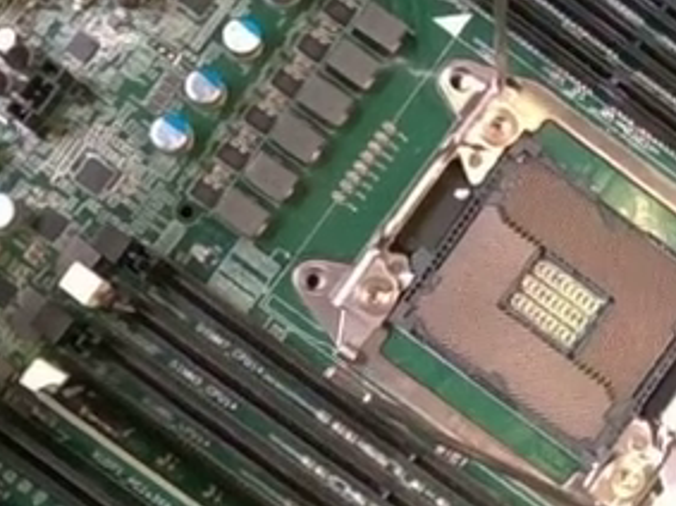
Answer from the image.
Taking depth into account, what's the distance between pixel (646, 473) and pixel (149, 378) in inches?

Estimated: 4.5 inches.

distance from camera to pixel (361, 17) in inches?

Close to 8.3 inches.

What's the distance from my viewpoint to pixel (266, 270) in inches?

The camera is 8.4 inches from pixel (266, 270).

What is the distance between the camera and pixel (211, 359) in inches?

Around 8.1 inches.

